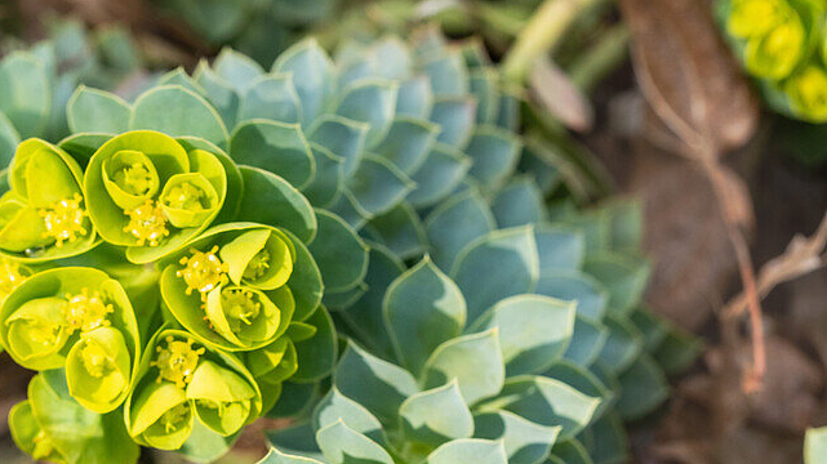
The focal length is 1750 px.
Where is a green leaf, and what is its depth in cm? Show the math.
Position in the image: (422, 313)
Endpoints: (412, 369), (432, 264)
Apparent size = √((432 − 412)² + (369 − 264)²) = 107 px
Actual size ≈ 1.5 cm
Depth = focal length × actual size ÷ apparent size = 1750 × 1.5 ÷ 107 = 24.5 cm
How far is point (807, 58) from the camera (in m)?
0.29
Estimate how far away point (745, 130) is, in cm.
31.1
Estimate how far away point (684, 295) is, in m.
0.32
